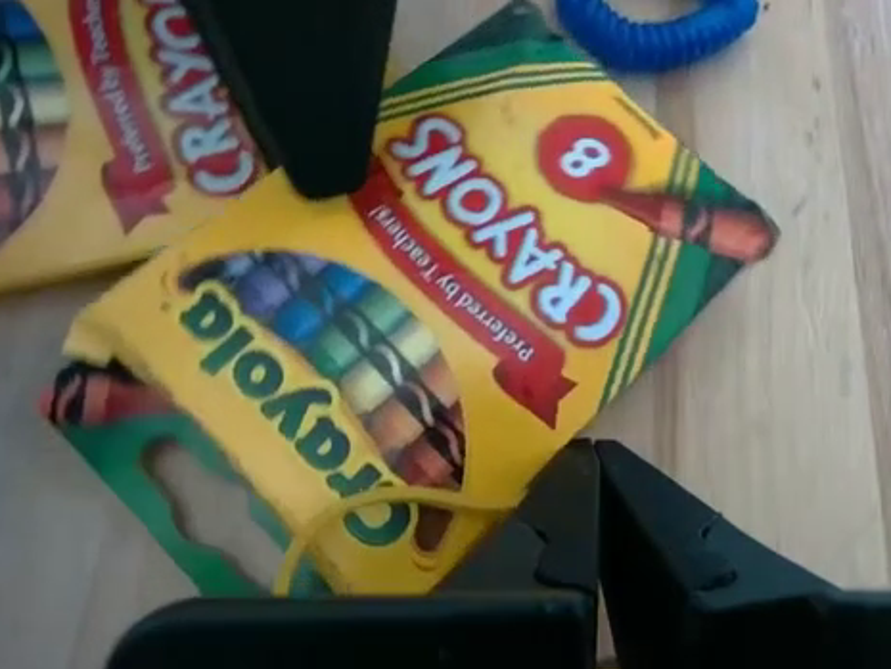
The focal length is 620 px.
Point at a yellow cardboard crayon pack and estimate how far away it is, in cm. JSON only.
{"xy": [374, 338], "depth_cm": 9.7}
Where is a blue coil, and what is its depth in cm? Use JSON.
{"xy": [635, 46], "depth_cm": 14.4}
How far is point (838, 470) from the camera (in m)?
0.119
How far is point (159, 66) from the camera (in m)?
0.112
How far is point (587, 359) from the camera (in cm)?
10.2
